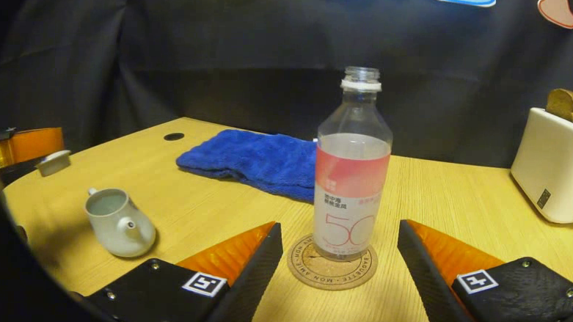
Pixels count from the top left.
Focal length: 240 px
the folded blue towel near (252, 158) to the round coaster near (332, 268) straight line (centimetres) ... 22.4
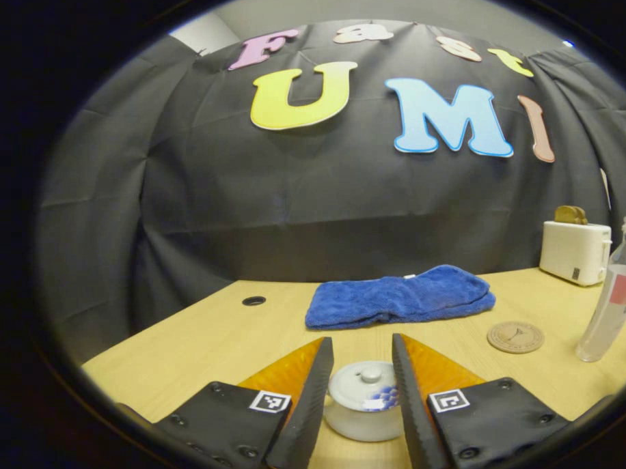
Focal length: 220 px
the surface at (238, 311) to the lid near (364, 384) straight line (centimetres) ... 38.9
